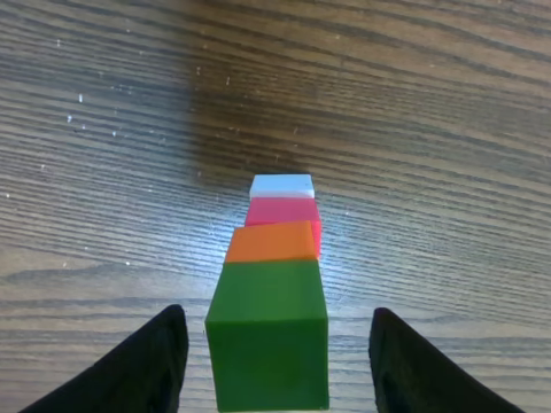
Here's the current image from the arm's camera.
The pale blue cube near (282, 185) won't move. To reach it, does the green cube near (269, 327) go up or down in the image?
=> Up
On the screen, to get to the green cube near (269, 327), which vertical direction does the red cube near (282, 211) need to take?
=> Down
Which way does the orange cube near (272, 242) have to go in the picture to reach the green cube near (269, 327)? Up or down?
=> Down
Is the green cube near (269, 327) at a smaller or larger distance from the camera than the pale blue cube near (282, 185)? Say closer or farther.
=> Closer
